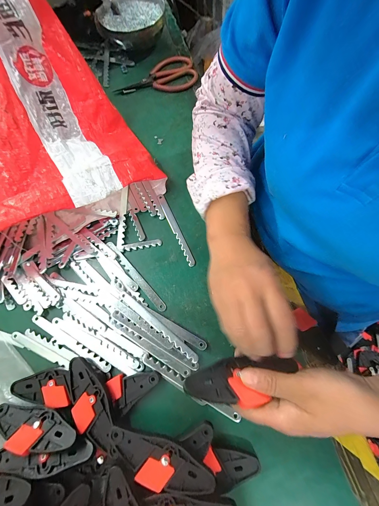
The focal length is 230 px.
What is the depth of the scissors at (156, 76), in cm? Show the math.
Opposite edges: (114, 92), (193, 65)
True size across the view: about 19.0 cm
Size in pixels = sqrt((193 - 114)^2 + (92 - 65)^2) = 83 px
Distance = focal length * true size / size in pixels = 230 * 19.0 / 83 = 52.7 cm
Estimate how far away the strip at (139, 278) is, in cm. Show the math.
Opposite edges: (107, 242), (165, 311)
True size across the view: about 14.5 cm
Size in pixels = sqrt((165 - 107)^2 + (311 - 242)^2) = 90 px
Distance = focal length * true size / size in pixels = 230 * 14.5 / 90 = 37.1 cm
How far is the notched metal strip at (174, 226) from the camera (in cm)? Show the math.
Opposite edges: (159, 195), (193, 266)
True size across the view: about 13.8 cm
Size in pixels = sqrt((193 - 159)^2 + (266 - 195)^2) = 79 px
Distance = focal length * true size / size in pixels = 230 * 13.8 / 79 = 40.2 cm
